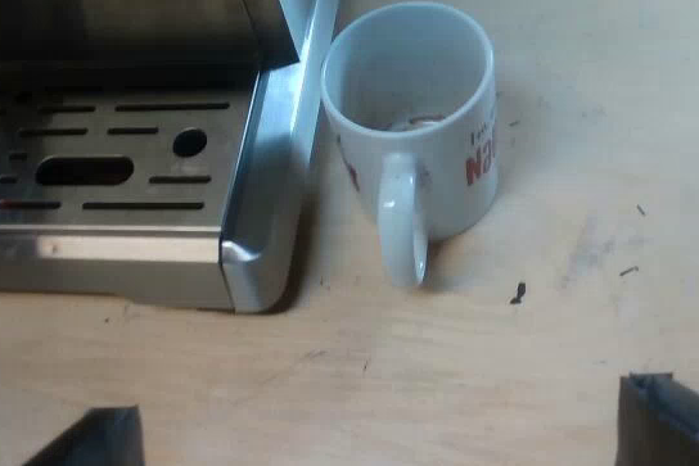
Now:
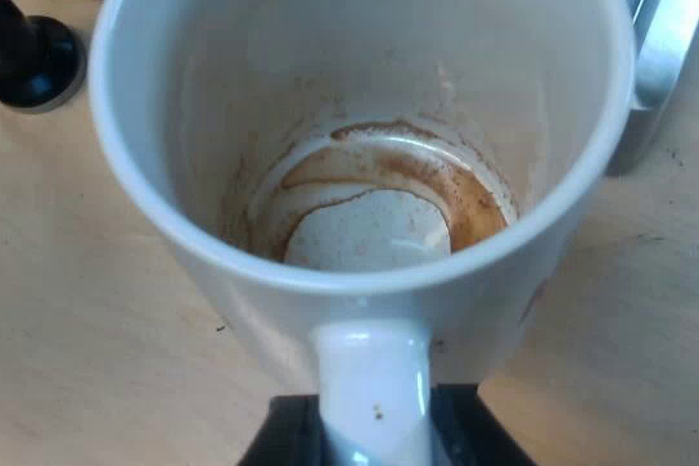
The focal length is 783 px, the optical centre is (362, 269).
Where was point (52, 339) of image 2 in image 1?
out of view
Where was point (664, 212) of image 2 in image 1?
[322, 320]
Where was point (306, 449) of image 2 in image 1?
on the gripper
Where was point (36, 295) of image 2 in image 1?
out of view
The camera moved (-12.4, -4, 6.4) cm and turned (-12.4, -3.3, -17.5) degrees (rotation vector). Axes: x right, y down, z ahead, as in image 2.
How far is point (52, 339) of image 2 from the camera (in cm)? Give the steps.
In image 1: out of view, so can't triangulate
Depth by eye ≈ 35.5 cm
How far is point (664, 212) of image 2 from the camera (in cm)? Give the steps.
In image 1: (322, 320)
Lens distortion: small
Without the rotation = (322, 320) rotated by (12.4, 3.3, 17.5) degrees = (379, 145)
Shift in x = 379 - 664 = -285 px
Pixels from centre = 379 - 362 = 17 px
Depth = (focal length * move right - pixels from centre * move ahead) / shift = (783 * (-12.4) - 17 * 6.4) / (-285) = (-9709.2 - 108.8) / (-285) = -9818 / (-285) = 34.4 cm
